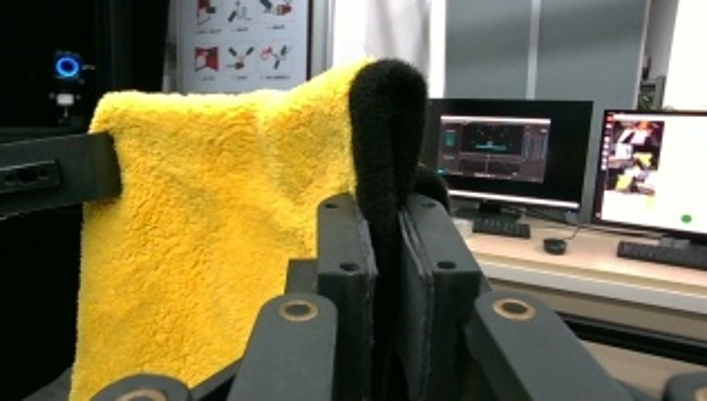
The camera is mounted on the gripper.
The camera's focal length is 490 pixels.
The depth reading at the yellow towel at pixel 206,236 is 17 centimeters.
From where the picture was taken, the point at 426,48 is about 195 centimeters away.
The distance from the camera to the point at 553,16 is 176 centimeters.
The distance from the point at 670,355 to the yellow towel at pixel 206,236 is 102 centimeters.
